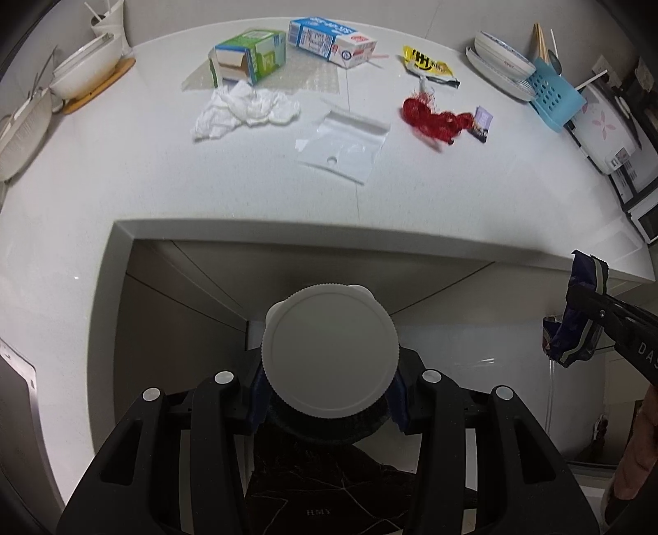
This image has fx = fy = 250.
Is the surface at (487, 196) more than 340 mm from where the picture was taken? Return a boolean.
false
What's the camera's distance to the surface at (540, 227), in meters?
The surface at (540, 227) has a depth from the camera of 0.210 m.
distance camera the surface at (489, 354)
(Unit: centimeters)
Measured from the camera, the surface at (489, 354) is 101.4 cm away.
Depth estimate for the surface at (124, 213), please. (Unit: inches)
The surface at (124, 213) lies at roughly 6.4 in from the camera.
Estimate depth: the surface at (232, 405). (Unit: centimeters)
The range from the camera to the surface at (232, 405) is 6.8 cm.
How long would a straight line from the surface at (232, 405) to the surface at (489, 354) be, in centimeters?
The Euclidean distance from the surface at (232, 405) to the surface at (489, 354) measures 131.2 cm.
